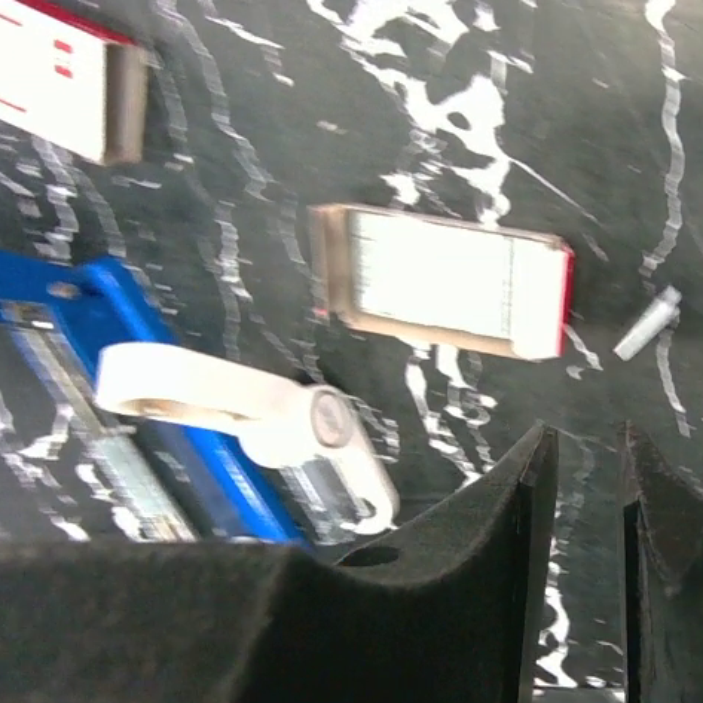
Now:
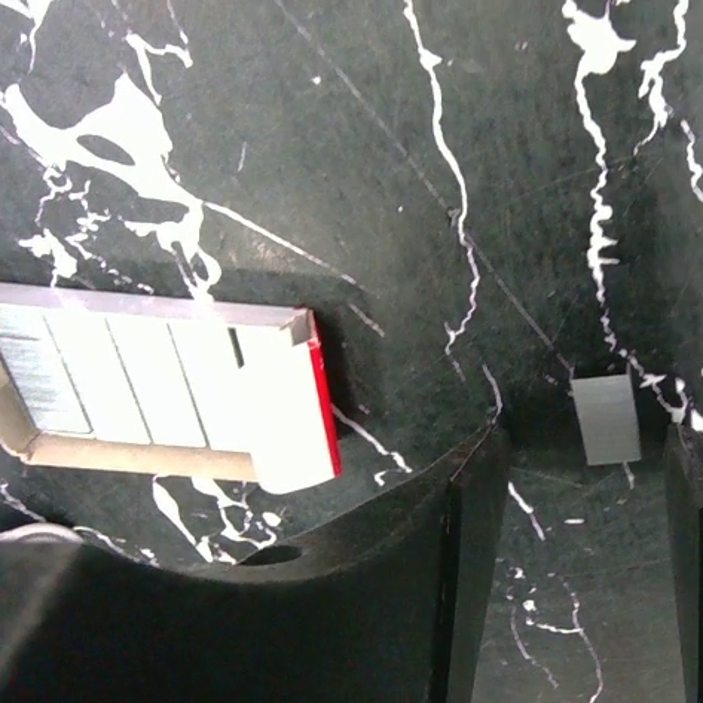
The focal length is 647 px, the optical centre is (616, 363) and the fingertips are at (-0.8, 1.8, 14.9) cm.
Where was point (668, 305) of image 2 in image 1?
out of view
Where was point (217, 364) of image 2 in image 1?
[493, 267]
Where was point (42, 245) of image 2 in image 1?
[393, 180]
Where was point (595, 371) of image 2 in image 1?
out of view
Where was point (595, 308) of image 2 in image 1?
out of view
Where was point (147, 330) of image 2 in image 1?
[453, 237]
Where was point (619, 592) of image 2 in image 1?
out of view
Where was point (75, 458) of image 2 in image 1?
[382, 328]
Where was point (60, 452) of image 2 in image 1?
[372, 324]
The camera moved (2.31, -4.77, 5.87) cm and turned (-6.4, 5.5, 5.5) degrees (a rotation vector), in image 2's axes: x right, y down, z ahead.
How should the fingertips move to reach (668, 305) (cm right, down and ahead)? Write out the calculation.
In image 1: out of view, so can't triangulate
Depth ≈ 13.4 cm
Right of the camera = (x − centre x) × depth ÷ focal length = (668 − 616) × 13.4 ÷ 647 = 1.1 cm
Down from the camera = (y − centre y) × depth ÷ focal length = (305 − 363) × 13.4 ÷ 647 = -1.2 cm
Offset = (right, down, depth) − fingertips = (1.1, -1.2, 13.4) − (-0.8, 1.8, 14.9) = (1.9, -3.0, -1.5) cm
Is that point where the fingertips would close? no
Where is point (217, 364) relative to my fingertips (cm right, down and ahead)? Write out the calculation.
In image 1: (493, 267)
Lens distortion: small
Without the rotation = (493, 267) rotated by (6.4, -5.5, -5.5) degrees = (411, 204)
Shift in x = 411 − 217 = 194 px
Pixels from centre = 411 − 616 = -205 px
Depth = (focal length × move right − pixels from centre × move ahead) ÷ shift = (647 × 2.31 − (-205) × 5.87) ÷ 194 = (1494.57 − (-1203.35)) ÷ 194 = 2697.92 ÷ 194 = 13.9 cm
Right of the camera = (x − centre x) × depth ÷ focal length = (217 − 616) × 13.9 ÷ 647 = -8.6 cm
Down from the camera = (y − centre y) × depth ÷ focal length = (364 − 363) × 13.9 ÷ 647 = 0.0 cm
Offset = (right, down, depth) − fingertips = (-8.6, 0.0, 13.9) − (-0.8, 1.8, 14.9) = (-7.8, -1.8, -1.0) cm
Is that point where the fingertips would close? no
